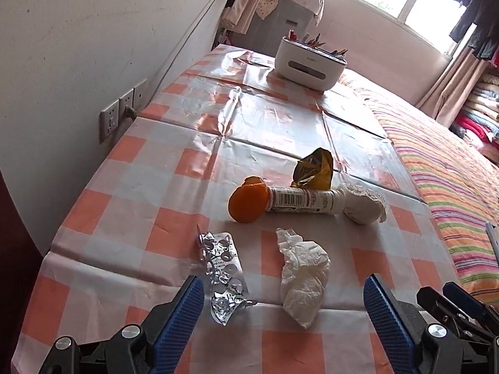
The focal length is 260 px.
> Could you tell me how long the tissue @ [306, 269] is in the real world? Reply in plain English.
About 8.3cm, I think.
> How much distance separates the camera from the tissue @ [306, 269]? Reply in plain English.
22.4cm, roughly.
